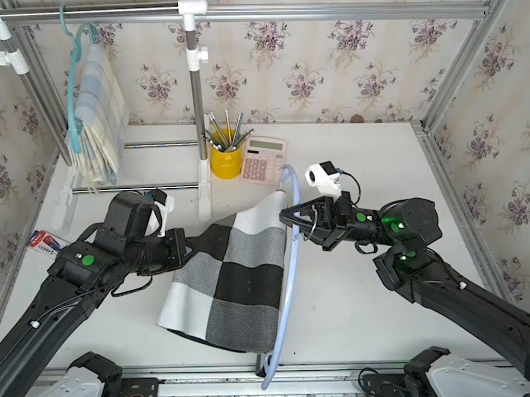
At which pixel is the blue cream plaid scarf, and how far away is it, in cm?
(102, 119), 84.9 cm
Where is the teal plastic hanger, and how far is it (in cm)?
(78, 124), 77.5 cm
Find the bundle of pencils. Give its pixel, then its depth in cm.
(227, 137), 106.9 cm
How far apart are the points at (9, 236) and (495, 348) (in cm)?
103.6
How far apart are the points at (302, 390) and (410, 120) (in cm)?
90.8
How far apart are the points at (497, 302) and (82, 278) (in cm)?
54.1
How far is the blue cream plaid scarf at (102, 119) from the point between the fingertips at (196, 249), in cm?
35.6
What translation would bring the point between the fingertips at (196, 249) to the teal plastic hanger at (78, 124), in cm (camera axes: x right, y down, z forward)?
-24.1, -24.5, 2.7
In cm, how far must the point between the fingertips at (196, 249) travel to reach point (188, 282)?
7.0
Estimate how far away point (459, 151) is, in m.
1.134
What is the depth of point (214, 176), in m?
1.097
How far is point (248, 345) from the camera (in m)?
0.641
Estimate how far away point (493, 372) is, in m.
0.559
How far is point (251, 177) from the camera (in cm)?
108.6
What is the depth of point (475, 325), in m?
0.507
